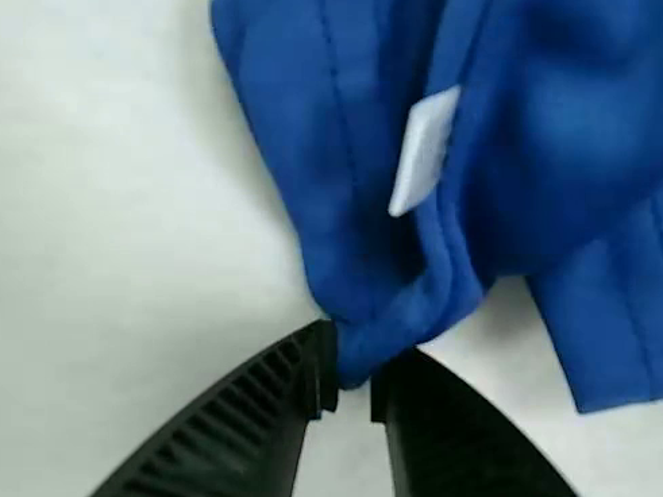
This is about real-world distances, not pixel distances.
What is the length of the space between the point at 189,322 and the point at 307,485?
0.145 ft

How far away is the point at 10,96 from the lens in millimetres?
116

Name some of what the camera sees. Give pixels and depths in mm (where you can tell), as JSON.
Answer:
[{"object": "blue shirt", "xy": [517, 133]}, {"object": "bare white table", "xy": [87, 200], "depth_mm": 121}, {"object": "small white tag", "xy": [423, 153]}]

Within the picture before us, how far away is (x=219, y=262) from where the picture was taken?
0.410ft

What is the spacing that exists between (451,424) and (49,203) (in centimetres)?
8.6

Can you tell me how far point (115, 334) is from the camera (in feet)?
0.413

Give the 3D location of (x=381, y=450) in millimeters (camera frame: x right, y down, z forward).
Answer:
(11, 43, 129)

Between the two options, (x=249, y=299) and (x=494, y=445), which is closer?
(x=494, y=445)

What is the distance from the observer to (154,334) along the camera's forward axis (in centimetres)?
12.5

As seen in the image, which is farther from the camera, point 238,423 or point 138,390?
point 138,390

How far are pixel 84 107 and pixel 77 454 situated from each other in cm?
7.4

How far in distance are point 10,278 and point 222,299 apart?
41mm

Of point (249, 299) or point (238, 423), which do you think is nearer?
point (238, 423)

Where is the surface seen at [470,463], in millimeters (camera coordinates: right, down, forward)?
(21, 32, 90)

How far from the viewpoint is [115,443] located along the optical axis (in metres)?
0.134

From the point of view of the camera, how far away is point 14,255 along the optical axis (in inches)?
4.87

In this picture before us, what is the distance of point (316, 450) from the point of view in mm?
130

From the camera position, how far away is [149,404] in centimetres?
12.9
